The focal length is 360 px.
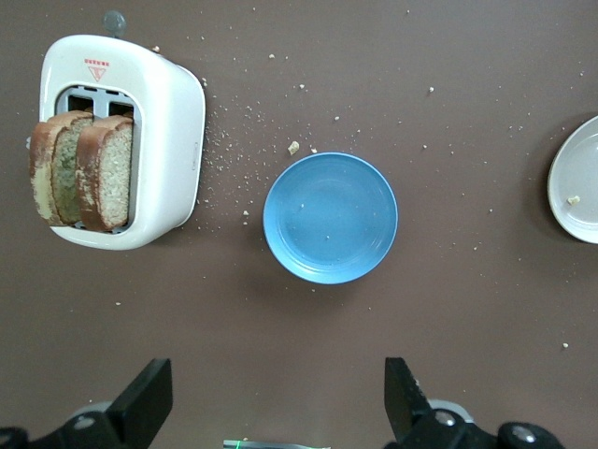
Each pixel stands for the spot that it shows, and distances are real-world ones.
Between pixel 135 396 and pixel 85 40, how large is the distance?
1.209 ft

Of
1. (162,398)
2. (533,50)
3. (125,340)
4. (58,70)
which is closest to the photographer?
(162,398)

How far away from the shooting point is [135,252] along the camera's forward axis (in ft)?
1.854

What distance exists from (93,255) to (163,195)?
249 mm

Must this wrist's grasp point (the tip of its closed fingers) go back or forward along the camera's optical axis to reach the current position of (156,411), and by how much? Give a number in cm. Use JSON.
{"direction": "back", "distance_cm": 3.0}

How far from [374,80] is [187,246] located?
37.1 cm

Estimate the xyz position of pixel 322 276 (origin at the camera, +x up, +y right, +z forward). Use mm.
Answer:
(-73, 32, 557)

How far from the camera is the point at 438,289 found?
1.914 feet

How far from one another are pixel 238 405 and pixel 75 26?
2.086 feet

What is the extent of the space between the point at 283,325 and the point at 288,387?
12.0cm

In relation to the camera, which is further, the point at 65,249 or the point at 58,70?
the point at 65,249

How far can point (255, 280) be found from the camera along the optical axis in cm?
57.8

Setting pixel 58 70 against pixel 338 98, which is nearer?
pixel 58 70

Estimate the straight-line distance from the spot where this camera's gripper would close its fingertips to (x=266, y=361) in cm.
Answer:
48.0

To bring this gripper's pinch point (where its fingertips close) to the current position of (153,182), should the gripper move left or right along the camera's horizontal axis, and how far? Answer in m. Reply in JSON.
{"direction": "left", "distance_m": 0.148}

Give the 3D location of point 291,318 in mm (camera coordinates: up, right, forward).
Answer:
(-147, -16, 594)

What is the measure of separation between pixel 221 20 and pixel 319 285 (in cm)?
41.0

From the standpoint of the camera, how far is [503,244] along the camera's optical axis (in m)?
0.566

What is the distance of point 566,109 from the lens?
519 millimetres

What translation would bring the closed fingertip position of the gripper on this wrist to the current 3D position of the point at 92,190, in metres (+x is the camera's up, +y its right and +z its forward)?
(0.095, -0.171, 0.147)

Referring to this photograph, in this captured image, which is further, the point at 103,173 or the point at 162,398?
the point at 103,173

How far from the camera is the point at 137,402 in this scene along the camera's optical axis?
11.9cm

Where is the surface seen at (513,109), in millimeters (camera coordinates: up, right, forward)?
(171, 306, 519)

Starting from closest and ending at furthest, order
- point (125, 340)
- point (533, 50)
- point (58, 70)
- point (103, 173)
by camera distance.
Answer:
point (103, 173)
point (58, 70)
point (533, 50)
point (125, 340)

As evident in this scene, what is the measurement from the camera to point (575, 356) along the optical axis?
613 millimetres

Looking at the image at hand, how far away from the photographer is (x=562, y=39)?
1.635 ft

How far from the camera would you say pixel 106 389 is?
2.047ft
